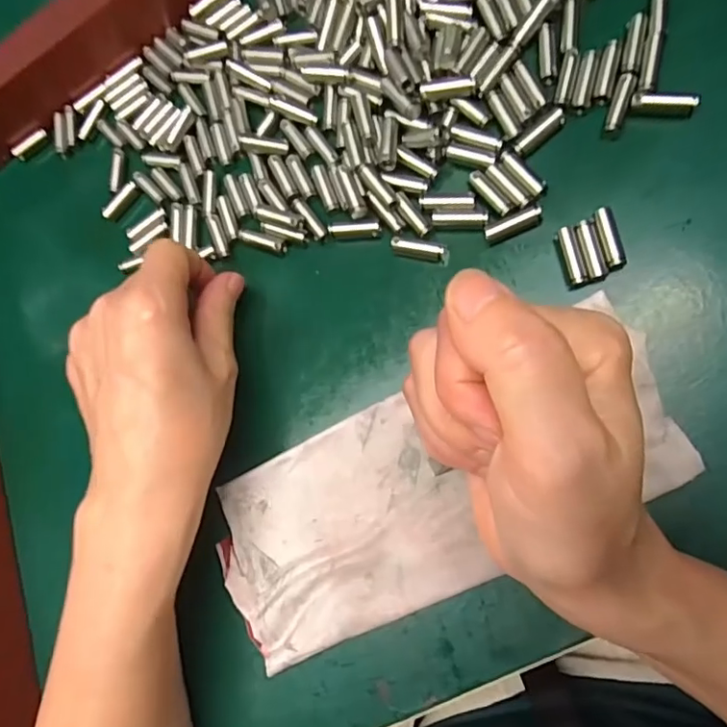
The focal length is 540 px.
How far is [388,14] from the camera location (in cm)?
26.2

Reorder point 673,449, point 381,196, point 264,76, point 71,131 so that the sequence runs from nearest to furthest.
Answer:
1. point 673,449
2. point 381,196
3. point 264,76
4. point 71,131

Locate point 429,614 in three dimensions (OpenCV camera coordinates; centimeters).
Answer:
(2.8, 10.6, 22.4)

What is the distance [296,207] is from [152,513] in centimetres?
15.7

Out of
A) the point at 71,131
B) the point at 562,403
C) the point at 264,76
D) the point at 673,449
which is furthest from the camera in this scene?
the point at 71,131

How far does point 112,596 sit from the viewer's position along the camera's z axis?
0.19 meters

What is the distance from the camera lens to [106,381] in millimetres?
210

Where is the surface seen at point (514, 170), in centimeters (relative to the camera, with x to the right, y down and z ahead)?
(6.6, -8.4, 24.2)

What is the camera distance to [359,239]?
0.858 feet

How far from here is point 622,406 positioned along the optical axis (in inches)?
5.27

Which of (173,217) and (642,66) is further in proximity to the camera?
(173,217)

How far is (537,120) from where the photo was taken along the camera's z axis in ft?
0.80

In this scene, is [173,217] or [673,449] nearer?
[673,449]

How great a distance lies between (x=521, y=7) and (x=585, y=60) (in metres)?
0.04

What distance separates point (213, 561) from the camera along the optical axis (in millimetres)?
250

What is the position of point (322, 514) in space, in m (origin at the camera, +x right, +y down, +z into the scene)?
(-0.019, 0.069, 0.241)

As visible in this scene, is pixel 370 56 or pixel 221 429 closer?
pixel 221 429

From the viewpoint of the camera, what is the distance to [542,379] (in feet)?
0.39

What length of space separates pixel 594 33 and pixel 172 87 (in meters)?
0.21

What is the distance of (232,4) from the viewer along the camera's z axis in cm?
30.2

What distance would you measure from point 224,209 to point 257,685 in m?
0.23

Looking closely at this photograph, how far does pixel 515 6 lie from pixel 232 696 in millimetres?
340

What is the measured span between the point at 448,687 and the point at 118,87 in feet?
1.16
